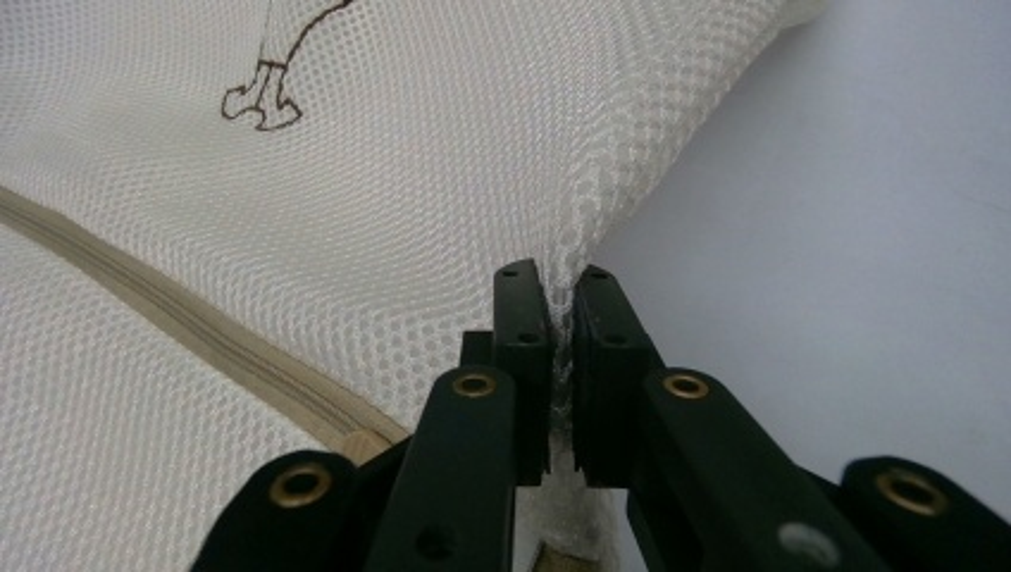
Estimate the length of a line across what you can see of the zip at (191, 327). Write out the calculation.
Real span ≈ 1.5 cm
Edge pixels: (181, 343), (208, 304)
Span in the image = √((208 - 181)² + (343 - 304)²) = 47 px
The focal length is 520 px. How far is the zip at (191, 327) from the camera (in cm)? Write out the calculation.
Depth = focal length · real span / span in the image = 520 · 1.5 / 47 = 16.6 cm
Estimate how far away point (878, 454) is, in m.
0.133
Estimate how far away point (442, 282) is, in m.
0.163
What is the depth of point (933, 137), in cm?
18.6
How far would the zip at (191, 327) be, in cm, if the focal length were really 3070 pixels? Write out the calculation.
Depth = focal length · real span / span in the image = 3070 · 1.5 / 47 = 98.0 cm
